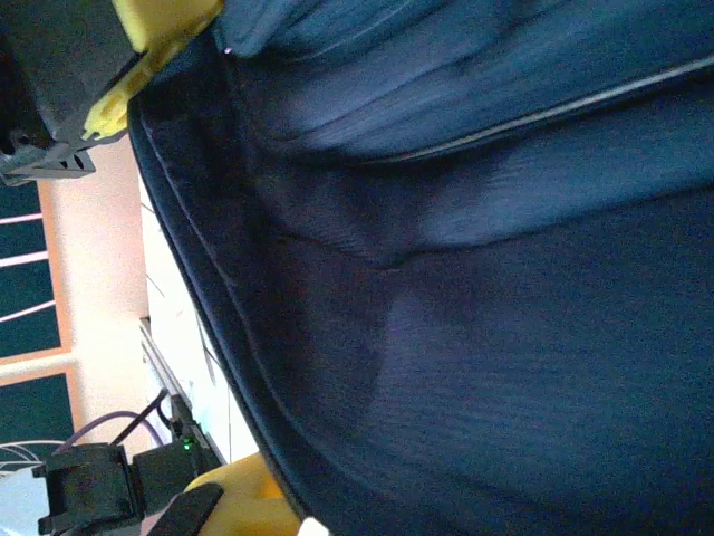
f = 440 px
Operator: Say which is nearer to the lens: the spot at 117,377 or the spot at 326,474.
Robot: Of the spot at 117,377 and the spot at 326,474, the camera is closer to the spot at 326,474.
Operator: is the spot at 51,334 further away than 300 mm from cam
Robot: Yes
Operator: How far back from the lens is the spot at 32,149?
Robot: Seen from the camera, the spot at 32,149 lies at a depth of 135 mm.
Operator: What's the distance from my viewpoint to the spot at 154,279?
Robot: The distance between the lens and the spot at 154,279 is 575 mm.
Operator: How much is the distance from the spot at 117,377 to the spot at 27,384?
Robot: The actual distance between the spot at 117,377 and the spot at 27,384 is close to 120 mm.
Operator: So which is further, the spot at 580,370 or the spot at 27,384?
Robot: Between the spot at 580,370 and the spot at 27,384, the one lying at greater depth is the spot at 27,384.
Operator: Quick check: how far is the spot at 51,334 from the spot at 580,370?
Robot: A straight line from the spot at 51,334 to the spot at 580,370 would be 756 mm long.
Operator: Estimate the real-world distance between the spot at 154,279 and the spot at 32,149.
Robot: Measured point to point, the spot at 154,279 and the spot at 32,149 are 473 mm apart.
